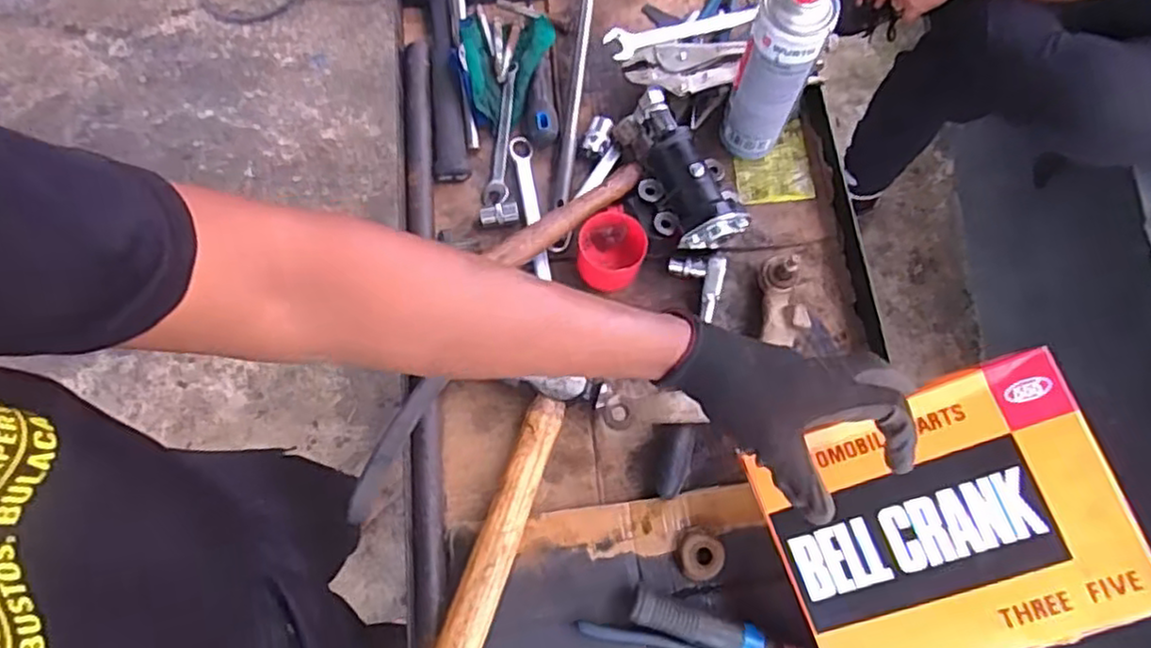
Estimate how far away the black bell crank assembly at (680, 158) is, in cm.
69.3
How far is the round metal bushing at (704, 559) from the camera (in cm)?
60.8
